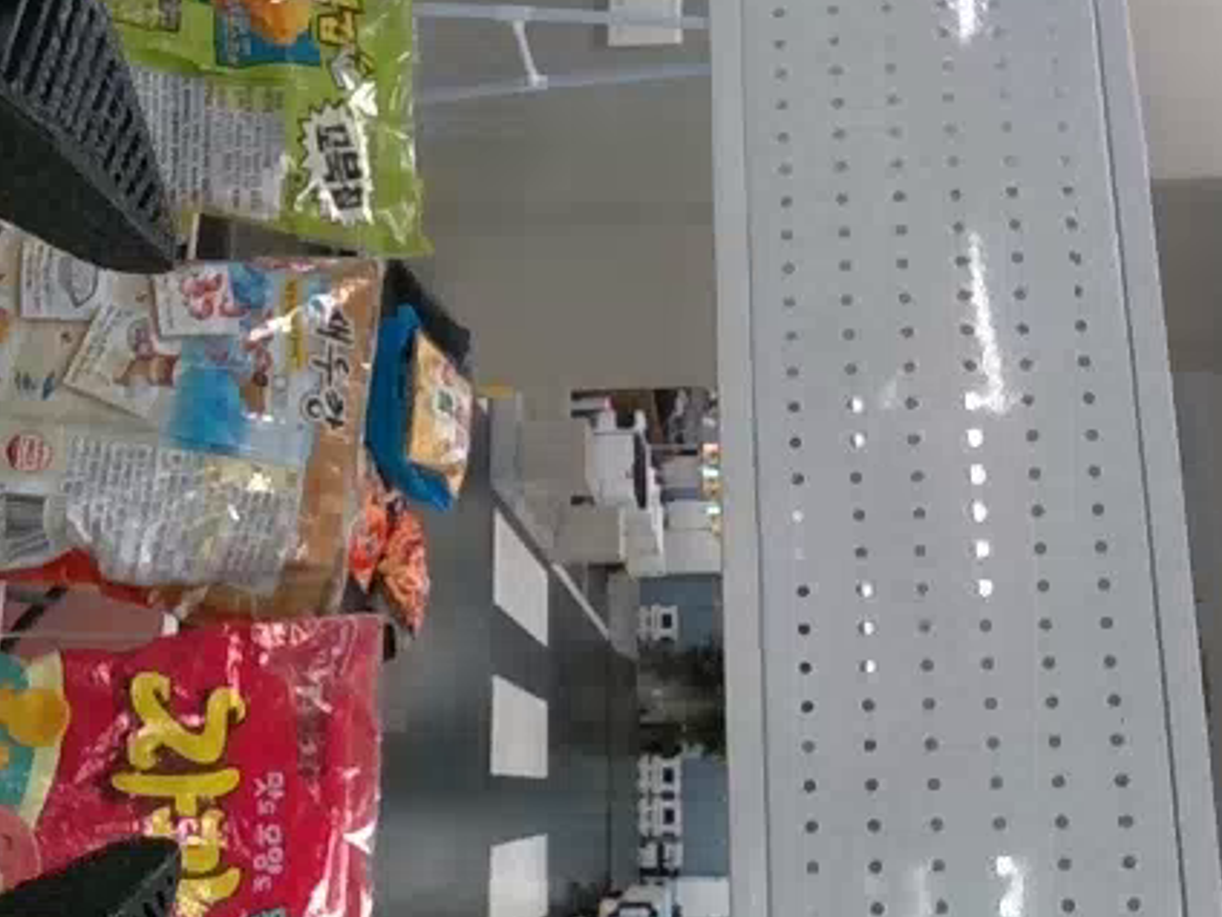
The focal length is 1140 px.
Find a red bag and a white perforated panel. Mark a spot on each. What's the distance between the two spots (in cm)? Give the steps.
Red bag: pixel (240, 814), depth ≈ 42.6 cm
White perforated panel: pixel (961, 583), depth ≈ 46.2 cm
Offset in the image plane ≈ 29.4 cm
Depth offset = 46.2 − 42.6 = 3.6 cm
Distance = √(offset in the image plane² + depth offset²) = √(29.4² + 3.6²) = 29.6 cm
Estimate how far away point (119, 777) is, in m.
0.409
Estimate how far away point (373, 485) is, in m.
1.578
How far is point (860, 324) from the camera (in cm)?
48.8
